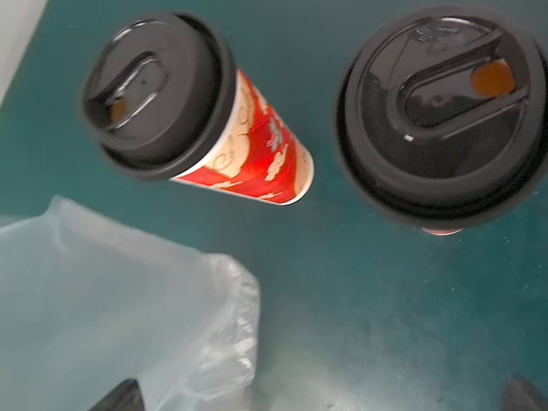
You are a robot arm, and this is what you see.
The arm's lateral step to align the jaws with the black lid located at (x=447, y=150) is 2in to the right.
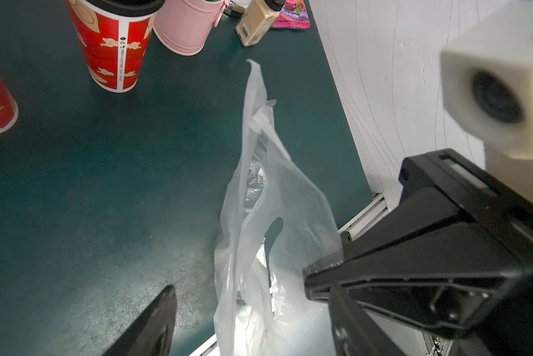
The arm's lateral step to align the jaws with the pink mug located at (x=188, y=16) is 3in to the left.
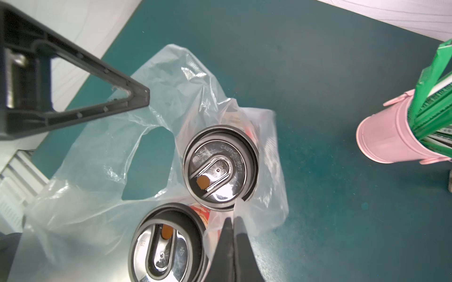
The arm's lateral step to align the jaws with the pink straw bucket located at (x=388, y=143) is 10in to the right.
